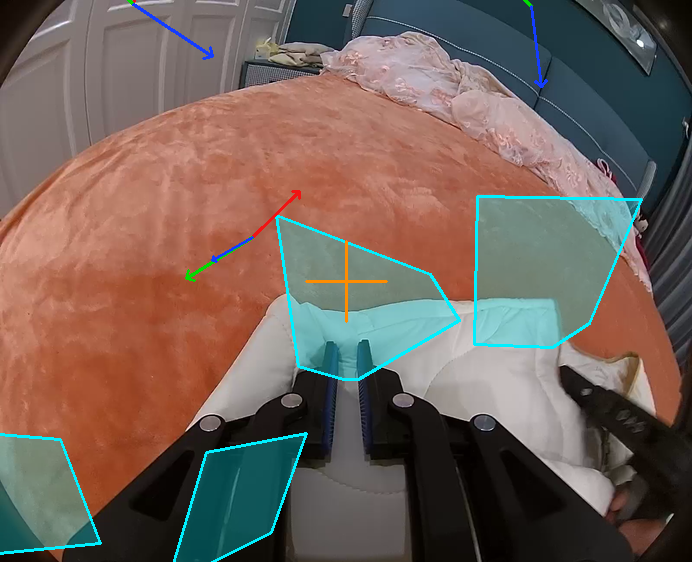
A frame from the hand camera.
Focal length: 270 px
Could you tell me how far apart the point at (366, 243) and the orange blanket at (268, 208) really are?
~7.4 cm
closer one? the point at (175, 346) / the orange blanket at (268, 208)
the point at (175, 346)
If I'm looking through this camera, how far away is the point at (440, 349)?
~14.0 cm
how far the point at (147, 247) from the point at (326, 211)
~12.7 cm
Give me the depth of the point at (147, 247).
~12.5 cm
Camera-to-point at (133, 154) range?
~17.5 cm
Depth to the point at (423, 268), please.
~18.3 cm
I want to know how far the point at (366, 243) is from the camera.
~18.2 cm
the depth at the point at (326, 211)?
~19.2 cm
